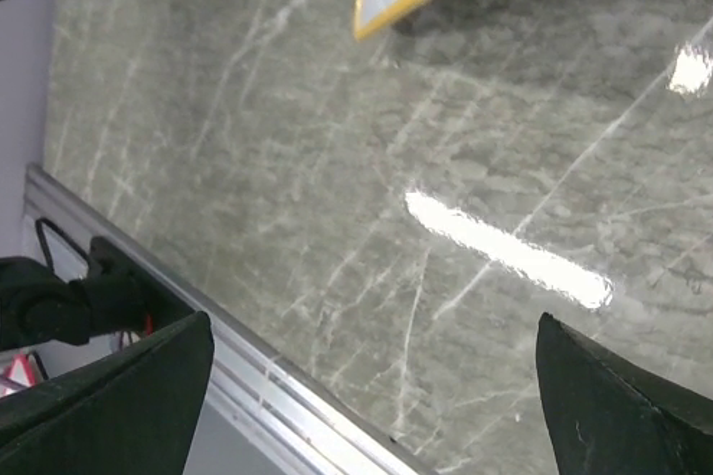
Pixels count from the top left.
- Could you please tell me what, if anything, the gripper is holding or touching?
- Nothing
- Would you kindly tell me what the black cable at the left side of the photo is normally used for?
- A cable like this is normally used to carry power or signals between pieces of equipment.
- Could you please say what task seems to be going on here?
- The gripper is open above a grey marbled surface, but it isn't clear what task is going on.
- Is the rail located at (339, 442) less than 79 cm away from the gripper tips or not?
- yes
